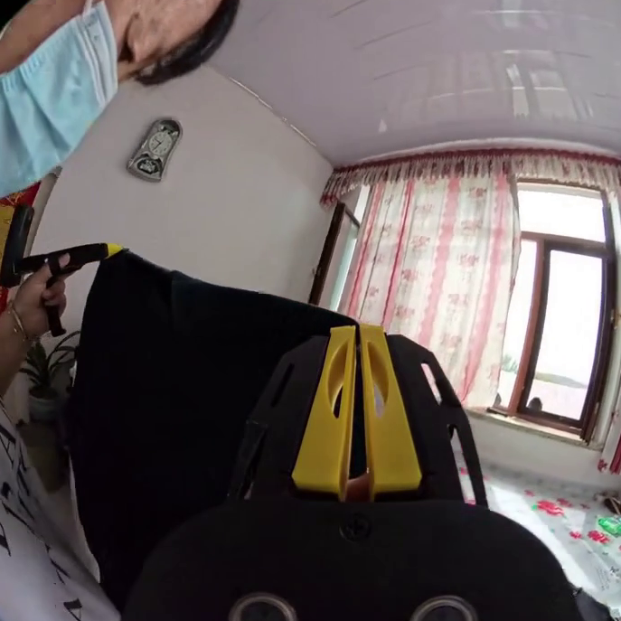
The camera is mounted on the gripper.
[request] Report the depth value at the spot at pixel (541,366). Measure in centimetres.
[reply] Approximately 126.0 centimetres.
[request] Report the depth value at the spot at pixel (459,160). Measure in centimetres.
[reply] Approximately 167.9 centimetres.
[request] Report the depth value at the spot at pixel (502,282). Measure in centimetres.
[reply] Approximately 139.7 centimetres.
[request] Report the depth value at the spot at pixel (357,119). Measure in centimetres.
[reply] Approximately 181.5 centimetres.
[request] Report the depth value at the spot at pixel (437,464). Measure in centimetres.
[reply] Approximately 5.3 centimetres.
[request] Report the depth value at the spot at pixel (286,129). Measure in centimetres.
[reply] Approximately 206.0 centimetres.
